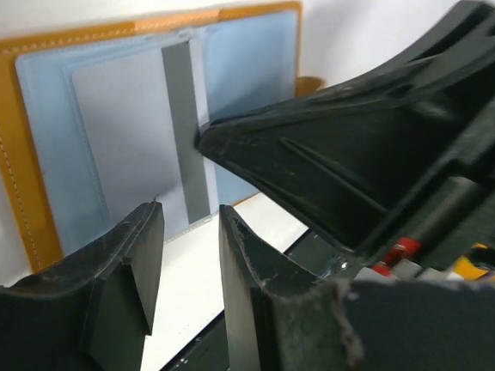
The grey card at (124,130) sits 4.1 cm from the gripper's fingertips.
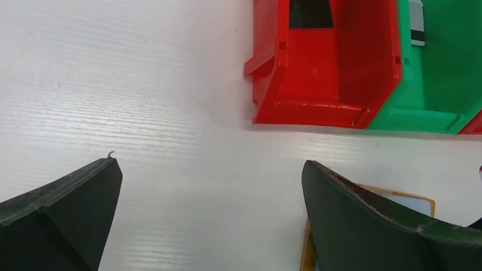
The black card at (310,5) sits 27.4 cm from the gripper's fingertips.
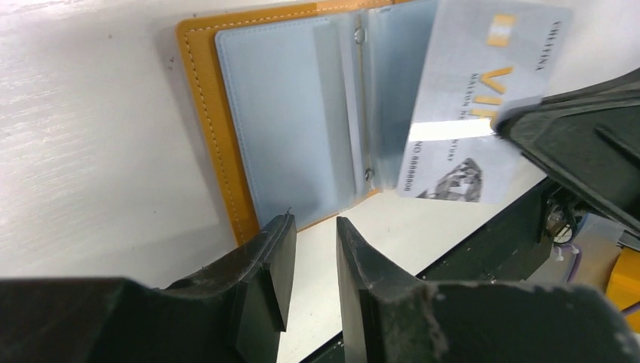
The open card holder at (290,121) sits 4.6 cm from the gripper's fingertips.
